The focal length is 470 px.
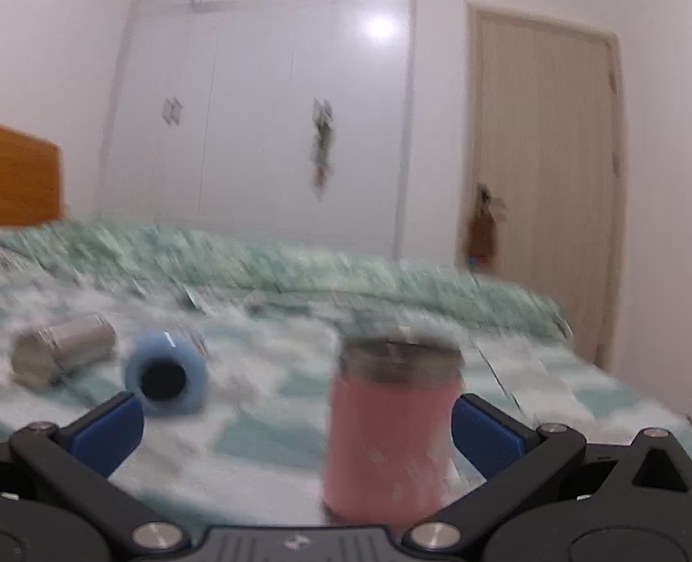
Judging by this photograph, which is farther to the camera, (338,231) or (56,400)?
(338,231)

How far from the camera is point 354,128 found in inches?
91.28

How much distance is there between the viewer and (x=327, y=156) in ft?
7.658

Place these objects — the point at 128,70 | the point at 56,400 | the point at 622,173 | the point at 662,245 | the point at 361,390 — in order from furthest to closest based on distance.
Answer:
the point at 128,70 > the point at 622,173 > the point at 662,245 > the point at 56,400 > the point at 361,390

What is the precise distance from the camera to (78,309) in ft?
2.834

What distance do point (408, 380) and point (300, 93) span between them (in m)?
2.346

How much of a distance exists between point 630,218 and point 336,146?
1606 mm

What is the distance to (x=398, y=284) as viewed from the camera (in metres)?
1.146

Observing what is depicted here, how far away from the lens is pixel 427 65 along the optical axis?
2.276 m

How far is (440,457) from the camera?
257 millimetres

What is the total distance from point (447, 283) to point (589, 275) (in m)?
1.458

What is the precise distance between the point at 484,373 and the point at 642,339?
1.754m

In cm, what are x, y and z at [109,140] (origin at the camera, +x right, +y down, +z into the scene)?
(-138.4, -84.5, 246.0)

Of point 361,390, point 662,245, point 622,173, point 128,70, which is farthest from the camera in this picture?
point 128,70

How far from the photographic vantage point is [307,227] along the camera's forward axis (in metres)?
2.352

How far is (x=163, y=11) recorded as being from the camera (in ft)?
7.902

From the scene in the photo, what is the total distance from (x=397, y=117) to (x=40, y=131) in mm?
1809

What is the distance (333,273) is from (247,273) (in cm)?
22.4

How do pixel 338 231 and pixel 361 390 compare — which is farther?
pixel 338 231

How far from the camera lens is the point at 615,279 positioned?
2204 millimetres

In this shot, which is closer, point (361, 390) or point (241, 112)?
point (361, 390)

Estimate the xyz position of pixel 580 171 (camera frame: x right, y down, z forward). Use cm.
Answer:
(123.7, -56.8, 221.4)

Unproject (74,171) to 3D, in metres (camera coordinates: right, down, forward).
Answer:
(-1.474, -0.606, 2.228)
